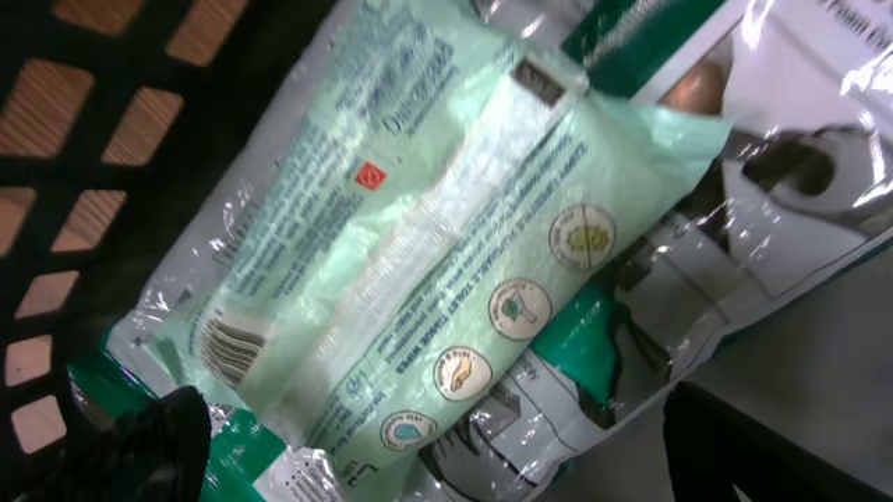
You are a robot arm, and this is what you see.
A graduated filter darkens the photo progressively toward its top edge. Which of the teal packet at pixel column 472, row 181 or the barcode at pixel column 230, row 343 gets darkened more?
the teal packet
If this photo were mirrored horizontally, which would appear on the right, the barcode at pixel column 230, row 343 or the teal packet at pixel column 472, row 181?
the barcode
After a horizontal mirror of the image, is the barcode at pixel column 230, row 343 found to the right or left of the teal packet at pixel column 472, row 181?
right
